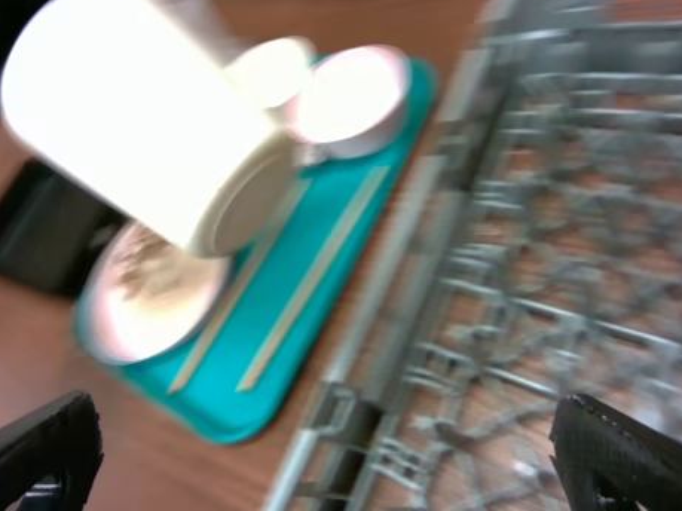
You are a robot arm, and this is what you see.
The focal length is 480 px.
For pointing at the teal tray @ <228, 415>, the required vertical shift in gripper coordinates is down.
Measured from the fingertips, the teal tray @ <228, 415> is 35cm away.
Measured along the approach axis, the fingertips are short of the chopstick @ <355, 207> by 36cm.
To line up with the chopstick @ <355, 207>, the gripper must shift right.
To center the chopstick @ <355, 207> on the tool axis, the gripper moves 2cm to the right and 9cm down.
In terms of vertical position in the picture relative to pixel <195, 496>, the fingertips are further up.
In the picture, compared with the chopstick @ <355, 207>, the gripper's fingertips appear lower.
